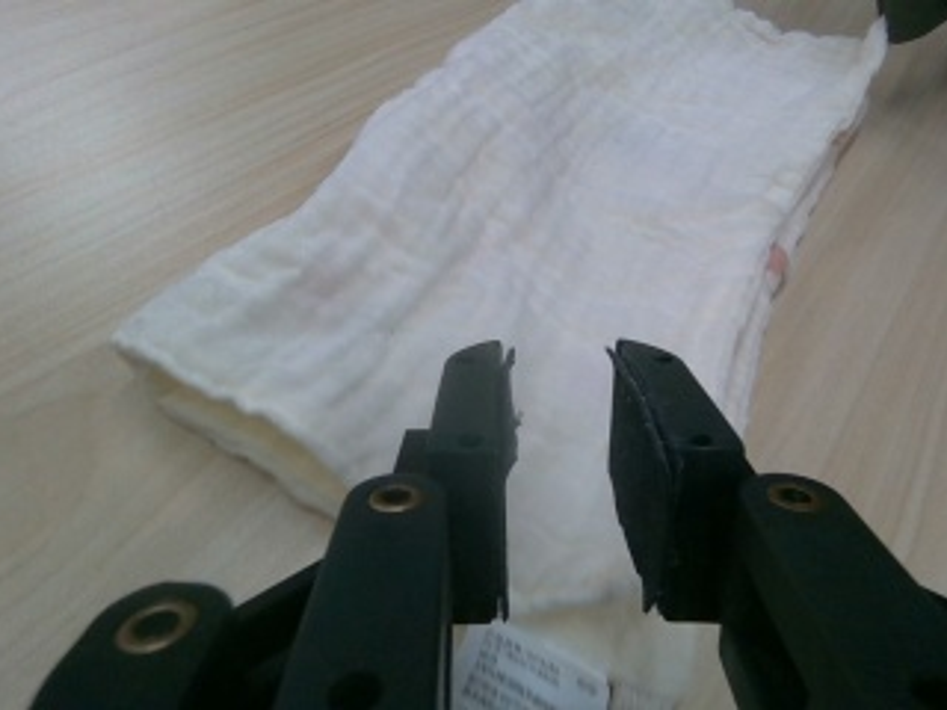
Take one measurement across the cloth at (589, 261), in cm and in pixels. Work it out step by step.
Real size ≈ 13.7 cm
Edges: (371, 116), (755, 372)
Size in the image = √((755 − 371)² + (372 − 116)²) = 462 px
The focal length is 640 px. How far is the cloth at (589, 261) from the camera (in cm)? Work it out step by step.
Depth = focal length × real size ÷ size in the image = 640 × 13.7 ÷ 462 = 19.0 cm
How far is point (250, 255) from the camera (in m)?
0.154
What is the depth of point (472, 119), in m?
0.207
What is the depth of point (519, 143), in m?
0.210
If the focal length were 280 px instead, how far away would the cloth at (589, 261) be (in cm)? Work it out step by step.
Depth = focal length × real size ÷ size in the image = 280 × 13.7 ÷ 462 = 8.3 cm
